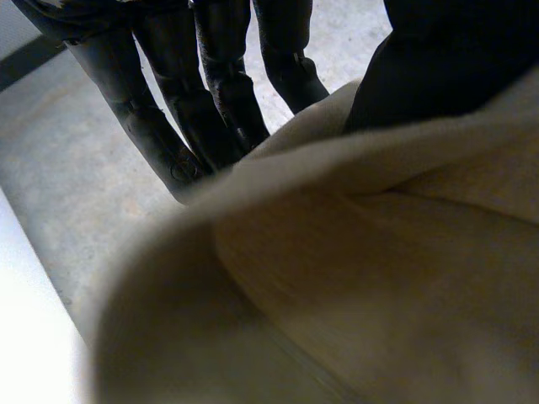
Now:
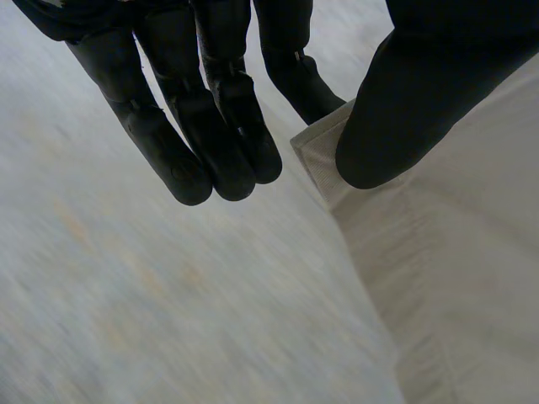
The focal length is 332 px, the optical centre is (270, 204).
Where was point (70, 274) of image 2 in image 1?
out of view
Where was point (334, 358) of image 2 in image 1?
out of view
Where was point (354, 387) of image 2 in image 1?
out of view
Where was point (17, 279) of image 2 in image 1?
out of view
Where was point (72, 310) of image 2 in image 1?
out of view
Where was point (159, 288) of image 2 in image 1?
out of view
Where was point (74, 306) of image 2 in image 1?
out of view
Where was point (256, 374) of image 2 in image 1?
out of view
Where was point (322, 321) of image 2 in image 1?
out of view
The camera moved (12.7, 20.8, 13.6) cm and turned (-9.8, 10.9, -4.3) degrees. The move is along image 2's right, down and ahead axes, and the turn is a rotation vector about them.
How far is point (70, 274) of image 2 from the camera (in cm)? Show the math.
Match in image 1: out of view, so can't triangulate
Estimated depth: about 52.2 cm
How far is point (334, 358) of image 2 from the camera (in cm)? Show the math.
Match in image 1: out of view, so can't triangulate
Estimated depth: about 51.9 cm
